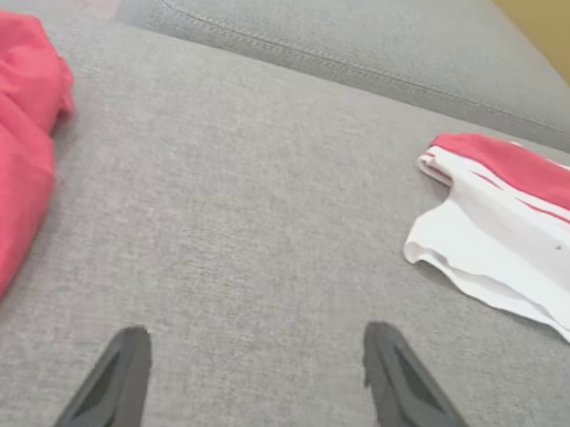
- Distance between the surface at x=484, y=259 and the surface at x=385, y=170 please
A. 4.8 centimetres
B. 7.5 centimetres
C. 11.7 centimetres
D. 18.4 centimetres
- B.
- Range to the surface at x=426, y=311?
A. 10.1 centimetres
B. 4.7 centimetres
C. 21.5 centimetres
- C.
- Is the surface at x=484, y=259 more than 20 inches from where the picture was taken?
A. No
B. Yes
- A.
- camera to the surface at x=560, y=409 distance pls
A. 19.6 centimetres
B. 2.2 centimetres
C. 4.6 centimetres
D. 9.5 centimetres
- A.
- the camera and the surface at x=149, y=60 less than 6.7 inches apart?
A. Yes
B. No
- B.
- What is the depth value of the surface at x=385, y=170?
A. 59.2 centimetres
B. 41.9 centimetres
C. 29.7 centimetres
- C.
